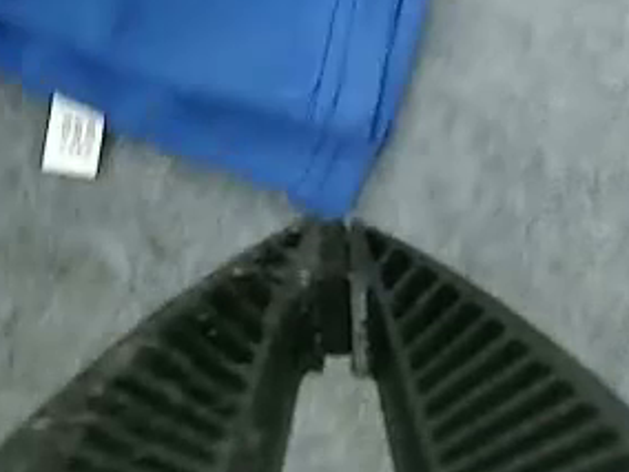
Camera distance of the small white tag? 0.273 m
Please estimate the real-world length of the small white tag, taking its longest visible dimension. 0.020 m
